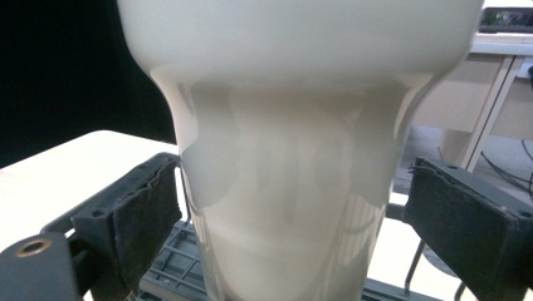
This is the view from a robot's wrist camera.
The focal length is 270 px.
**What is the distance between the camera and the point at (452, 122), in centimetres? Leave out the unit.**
129.9

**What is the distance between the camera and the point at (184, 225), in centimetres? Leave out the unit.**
23.3

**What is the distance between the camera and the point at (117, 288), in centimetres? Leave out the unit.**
6.6

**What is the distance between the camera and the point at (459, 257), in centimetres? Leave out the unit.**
7.3

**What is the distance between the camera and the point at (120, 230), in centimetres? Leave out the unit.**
6.3

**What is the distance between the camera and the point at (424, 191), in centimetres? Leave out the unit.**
8.4

